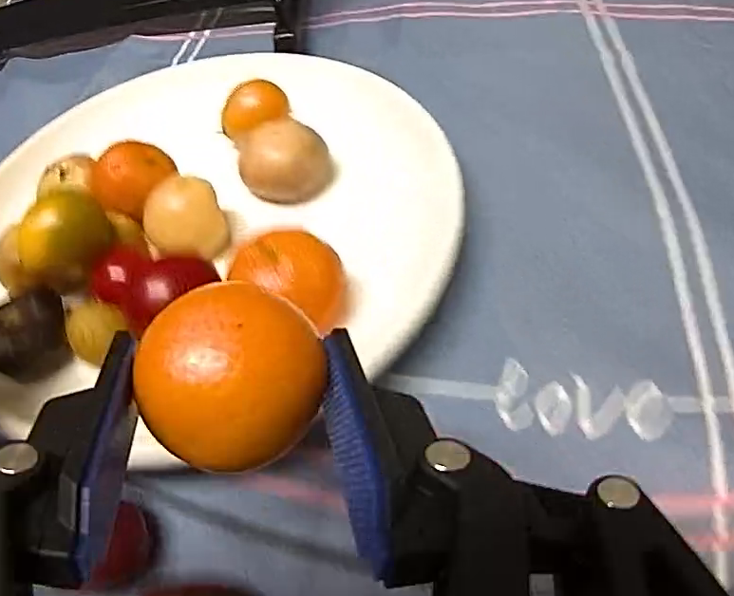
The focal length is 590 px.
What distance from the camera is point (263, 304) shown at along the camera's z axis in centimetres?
10.8

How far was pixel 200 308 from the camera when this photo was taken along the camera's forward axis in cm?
10.5

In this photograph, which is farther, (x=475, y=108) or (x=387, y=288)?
(x=475, y=108)

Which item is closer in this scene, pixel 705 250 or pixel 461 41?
pixel 705 250

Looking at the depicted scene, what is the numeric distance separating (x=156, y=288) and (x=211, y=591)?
110 mm

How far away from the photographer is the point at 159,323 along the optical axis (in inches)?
4.18

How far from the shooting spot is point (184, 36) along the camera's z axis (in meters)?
0.42

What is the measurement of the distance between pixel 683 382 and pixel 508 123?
0.542ft

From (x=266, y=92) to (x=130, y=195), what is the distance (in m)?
0.09

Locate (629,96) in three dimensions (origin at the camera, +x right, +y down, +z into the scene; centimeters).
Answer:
(15.4, -10.5, 29.5)

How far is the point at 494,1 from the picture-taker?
374 millimetres

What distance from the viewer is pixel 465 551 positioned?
66 millimetres

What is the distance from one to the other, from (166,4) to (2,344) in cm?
31.9

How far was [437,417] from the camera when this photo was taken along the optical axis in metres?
0.21

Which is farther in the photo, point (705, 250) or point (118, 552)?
point (705, 250)

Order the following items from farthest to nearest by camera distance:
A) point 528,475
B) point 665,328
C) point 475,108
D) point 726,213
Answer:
point 475,108 → point 726,213 → point 665,328 → point 528,475

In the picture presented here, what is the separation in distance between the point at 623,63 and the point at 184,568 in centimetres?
34.3

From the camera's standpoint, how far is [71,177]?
0.27m

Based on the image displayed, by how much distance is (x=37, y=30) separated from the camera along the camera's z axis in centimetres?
40.9

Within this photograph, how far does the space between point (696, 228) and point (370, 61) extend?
0.23 metres

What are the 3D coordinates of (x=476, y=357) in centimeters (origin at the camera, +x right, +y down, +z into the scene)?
(4.3, 2.3, 22.3)

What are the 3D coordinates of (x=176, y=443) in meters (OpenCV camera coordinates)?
(-0.033, 0.027, 0.100)

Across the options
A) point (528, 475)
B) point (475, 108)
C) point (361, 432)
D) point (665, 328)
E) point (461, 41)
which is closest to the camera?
point (361, 432)
